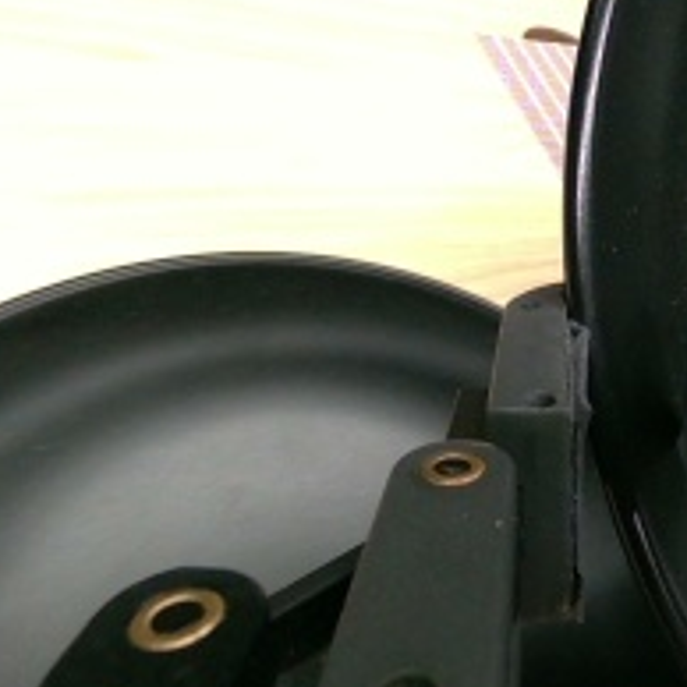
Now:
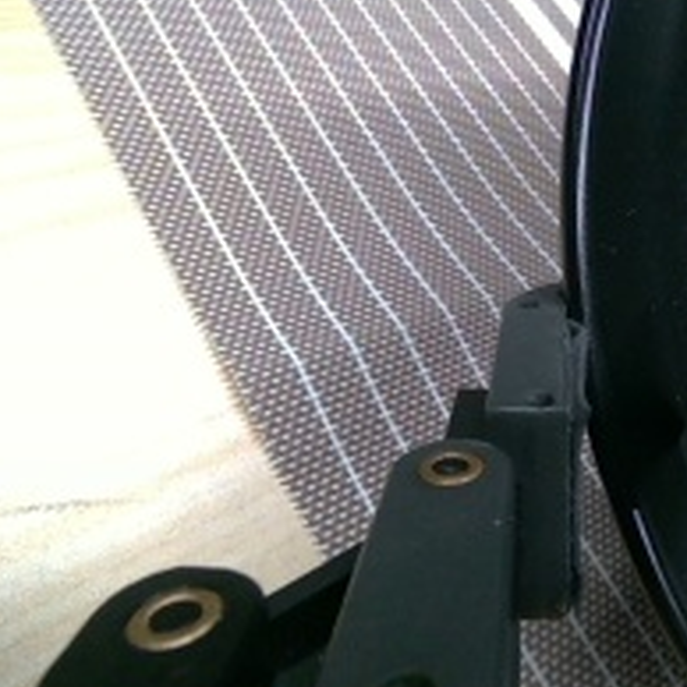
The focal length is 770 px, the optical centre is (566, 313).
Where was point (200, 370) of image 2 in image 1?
hidden
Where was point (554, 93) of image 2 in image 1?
out of view
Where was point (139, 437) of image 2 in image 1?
hidden
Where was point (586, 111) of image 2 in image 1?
moved
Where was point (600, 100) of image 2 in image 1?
moved
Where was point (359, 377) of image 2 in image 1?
out of view
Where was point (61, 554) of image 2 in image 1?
hidden
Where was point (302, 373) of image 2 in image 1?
out of view
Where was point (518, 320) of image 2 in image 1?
on the gripper
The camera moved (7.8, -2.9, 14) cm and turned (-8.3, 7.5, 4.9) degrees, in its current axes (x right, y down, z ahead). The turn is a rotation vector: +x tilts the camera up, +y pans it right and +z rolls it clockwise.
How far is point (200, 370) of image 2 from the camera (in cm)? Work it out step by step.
Same point in image 1: hidden, so can't triangulate
Depth by eye: about 15.9 cm
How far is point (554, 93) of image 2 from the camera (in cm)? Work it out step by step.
Same point in image 1: out of view, so can't triangulate
Depth by eye: about 27.7 cm
